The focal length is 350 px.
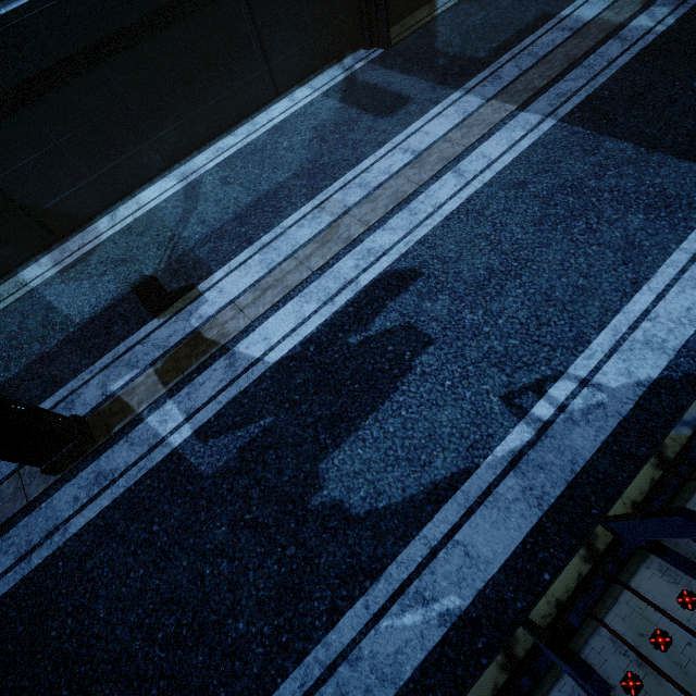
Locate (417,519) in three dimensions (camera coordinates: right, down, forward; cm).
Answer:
(73, 181, 368)

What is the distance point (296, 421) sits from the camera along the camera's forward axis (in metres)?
4.46

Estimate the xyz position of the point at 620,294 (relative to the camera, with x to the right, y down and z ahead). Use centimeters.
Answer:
(350, -69, 446)

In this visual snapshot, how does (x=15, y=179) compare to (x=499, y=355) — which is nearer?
(x=499, y=355)

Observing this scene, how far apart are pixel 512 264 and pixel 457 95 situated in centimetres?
465

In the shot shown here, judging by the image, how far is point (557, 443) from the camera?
378cm

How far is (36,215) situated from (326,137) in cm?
601

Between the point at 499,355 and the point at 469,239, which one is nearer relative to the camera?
the point at 499,355

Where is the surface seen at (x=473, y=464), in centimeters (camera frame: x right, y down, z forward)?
(138, 129, 383)

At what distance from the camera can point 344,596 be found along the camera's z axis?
3.48 metres

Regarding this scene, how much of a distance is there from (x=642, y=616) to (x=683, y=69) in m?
8.86

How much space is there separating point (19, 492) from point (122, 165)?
6335 mm

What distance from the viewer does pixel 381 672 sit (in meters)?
3.15

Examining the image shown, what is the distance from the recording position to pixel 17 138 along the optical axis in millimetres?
6074

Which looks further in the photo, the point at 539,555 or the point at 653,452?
the point at 653,452

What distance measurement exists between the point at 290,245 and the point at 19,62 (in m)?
4.98

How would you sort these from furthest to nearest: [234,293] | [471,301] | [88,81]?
[88,81] > [234,293] > [471,301]

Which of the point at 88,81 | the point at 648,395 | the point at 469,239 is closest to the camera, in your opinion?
the point at 648,395

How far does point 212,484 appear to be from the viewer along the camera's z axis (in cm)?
427

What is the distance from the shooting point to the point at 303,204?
647 centimetres

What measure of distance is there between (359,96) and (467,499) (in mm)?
8541

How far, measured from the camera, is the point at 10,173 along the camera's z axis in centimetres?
627

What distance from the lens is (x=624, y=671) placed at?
8.35 feet
